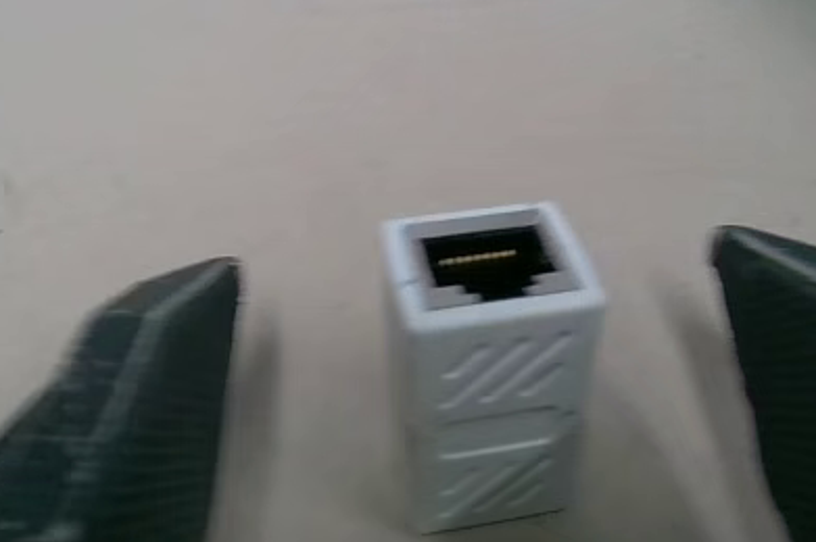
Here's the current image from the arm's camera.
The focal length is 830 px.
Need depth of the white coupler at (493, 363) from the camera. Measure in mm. 81 mm
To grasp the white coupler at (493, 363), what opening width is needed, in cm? 2 cm
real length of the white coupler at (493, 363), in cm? 3 cm
